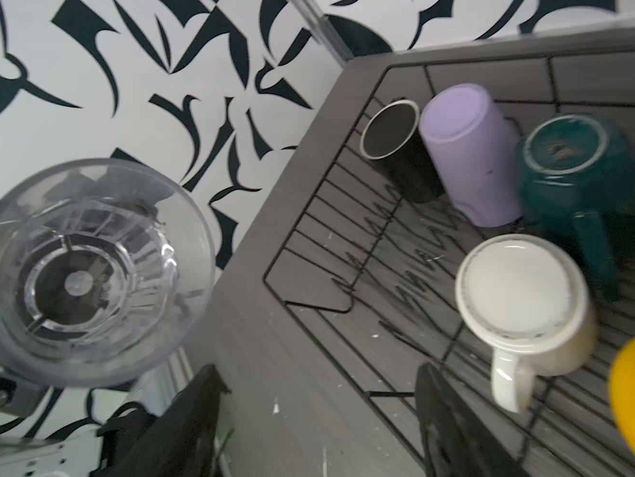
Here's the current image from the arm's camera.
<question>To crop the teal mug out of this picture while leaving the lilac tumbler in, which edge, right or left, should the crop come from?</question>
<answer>right</answer>
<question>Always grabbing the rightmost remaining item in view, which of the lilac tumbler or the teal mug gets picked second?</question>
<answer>the lilac tumbler</answer>
